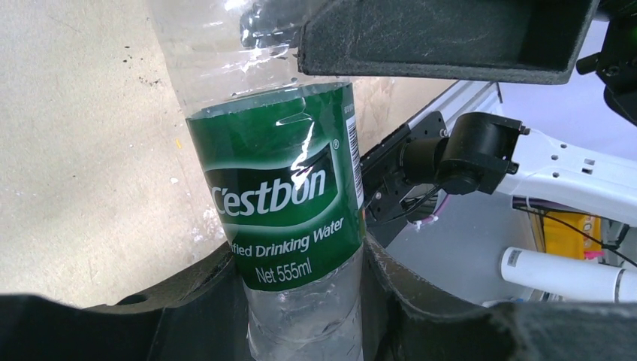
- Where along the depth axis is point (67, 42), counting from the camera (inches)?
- 9.6 in
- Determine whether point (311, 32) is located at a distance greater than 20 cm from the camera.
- nope
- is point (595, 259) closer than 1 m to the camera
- yep
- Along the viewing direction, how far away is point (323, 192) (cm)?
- 9.7 cm
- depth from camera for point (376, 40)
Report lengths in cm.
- 8.4 cm
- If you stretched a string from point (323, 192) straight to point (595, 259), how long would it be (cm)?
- 92.1 cm
